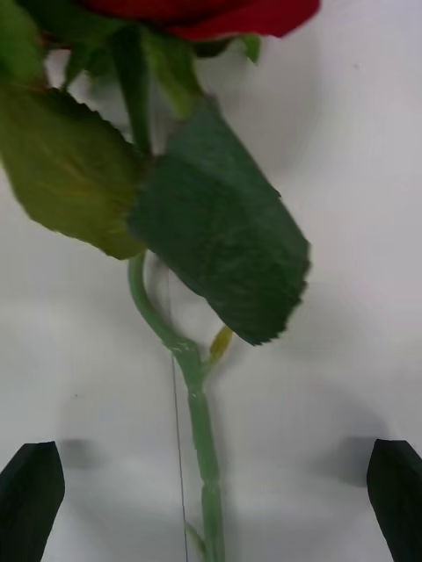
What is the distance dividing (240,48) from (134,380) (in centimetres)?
9.6

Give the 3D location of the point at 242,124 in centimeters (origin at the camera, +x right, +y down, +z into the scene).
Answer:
(1.0, -4.2, 9.2)

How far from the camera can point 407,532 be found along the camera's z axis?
0.077 metres

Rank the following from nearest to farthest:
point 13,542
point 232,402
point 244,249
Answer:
point 244,249
point 13,542
point 232,402

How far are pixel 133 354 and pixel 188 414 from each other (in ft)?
0.078

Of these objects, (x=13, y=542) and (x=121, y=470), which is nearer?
(x=13, y=542)

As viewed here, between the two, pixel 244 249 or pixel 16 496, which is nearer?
pixel 244 249

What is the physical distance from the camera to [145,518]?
0.105 meters

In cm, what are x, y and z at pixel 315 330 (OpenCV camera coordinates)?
(3.0, 1.3, 9.6)

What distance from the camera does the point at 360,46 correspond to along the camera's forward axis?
0.088m

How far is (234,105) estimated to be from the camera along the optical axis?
3.62 inches

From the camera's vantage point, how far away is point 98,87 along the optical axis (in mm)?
93

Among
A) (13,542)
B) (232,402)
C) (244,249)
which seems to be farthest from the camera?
(232,402)

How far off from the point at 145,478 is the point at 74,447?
24mm

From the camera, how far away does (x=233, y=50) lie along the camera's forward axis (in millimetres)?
91

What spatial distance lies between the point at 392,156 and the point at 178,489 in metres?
0.112

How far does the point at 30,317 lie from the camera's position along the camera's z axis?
0.338ft

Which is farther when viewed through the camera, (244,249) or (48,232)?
(48,232)

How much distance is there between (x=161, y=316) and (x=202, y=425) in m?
0.033

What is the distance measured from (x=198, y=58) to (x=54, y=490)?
0.121 meters

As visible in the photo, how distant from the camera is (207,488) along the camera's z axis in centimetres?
10.1

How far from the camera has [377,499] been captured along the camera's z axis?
88 mm

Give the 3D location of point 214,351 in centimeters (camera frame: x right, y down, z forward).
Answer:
(0.2, 1.9, 9.5)
